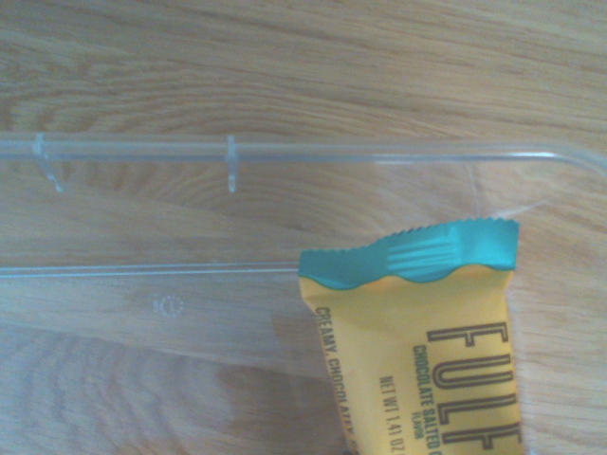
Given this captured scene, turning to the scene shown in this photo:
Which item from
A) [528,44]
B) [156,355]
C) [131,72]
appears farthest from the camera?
[528,44]

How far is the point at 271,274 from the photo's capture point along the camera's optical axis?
0.649 feet

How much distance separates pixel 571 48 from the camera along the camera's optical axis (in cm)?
23.5

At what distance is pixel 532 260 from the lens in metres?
0.212

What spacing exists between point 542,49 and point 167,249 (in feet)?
0.547

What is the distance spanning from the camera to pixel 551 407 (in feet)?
0.659

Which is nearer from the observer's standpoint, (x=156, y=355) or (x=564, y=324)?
(x=156, y=355)

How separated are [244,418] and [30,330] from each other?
7.3 cm

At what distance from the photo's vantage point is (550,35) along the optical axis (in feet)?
0.771

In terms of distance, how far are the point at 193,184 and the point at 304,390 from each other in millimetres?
80

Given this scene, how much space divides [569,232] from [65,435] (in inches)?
7.34

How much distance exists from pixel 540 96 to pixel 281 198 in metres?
0.111

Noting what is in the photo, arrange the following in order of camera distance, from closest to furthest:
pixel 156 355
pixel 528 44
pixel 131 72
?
pixel 156 355, pixel 131 72, pixel 528 44

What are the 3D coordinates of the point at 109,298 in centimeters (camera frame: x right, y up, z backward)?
(-6.4, -2.5, -18.9)

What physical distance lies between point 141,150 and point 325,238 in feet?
0.234

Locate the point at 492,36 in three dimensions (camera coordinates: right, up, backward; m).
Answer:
(0.075, 0.074, -0.231)

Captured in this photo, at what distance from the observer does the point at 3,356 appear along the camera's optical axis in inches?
7.10

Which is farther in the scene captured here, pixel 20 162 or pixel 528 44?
pixel 528 44

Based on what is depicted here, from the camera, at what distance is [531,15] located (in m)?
0.236

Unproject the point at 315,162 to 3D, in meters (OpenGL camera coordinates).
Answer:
(0.004, 0.022, -0.209)

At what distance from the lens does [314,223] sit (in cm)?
20.4

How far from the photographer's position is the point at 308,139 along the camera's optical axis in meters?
0.211

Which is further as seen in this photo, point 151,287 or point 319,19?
point 319,19
